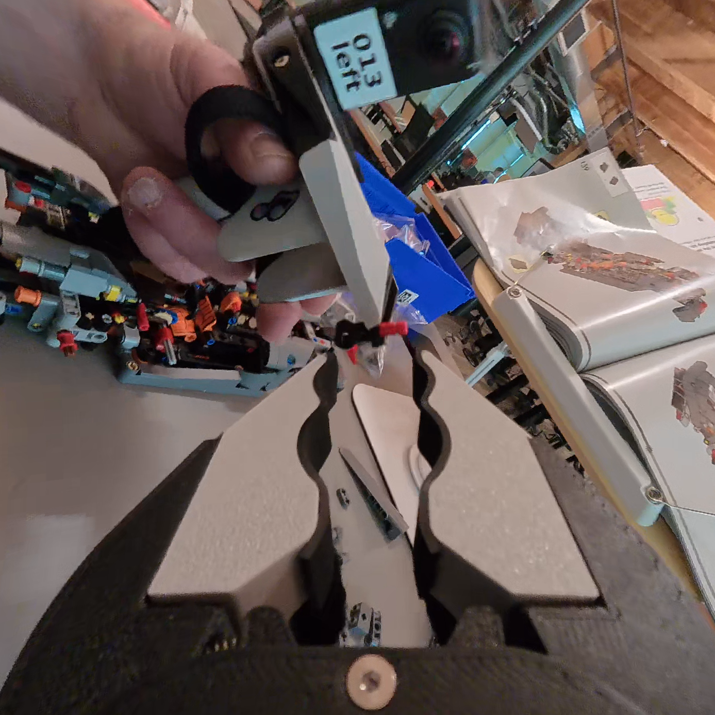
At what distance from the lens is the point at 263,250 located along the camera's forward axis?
0.16 metres

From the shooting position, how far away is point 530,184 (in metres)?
0.47

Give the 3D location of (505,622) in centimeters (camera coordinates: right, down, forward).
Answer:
(2.3, 4.1, 5.9)

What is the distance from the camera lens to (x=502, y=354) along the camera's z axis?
15.56 inches

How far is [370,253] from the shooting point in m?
0.14

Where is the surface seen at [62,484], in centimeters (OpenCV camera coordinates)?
(-13.2, 5.8, 18.8)

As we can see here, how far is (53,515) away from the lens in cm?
17.8

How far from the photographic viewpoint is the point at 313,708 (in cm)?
4.4

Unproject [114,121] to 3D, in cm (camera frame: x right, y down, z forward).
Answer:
(-10.9, -10.5, 20.5)

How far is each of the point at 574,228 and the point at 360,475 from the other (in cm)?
33.6

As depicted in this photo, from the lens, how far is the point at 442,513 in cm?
7.3

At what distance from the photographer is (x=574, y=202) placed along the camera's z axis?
453 mm

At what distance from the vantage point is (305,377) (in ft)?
0.38

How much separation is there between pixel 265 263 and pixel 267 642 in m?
0.17

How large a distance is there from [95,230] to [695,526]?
0.42 meters
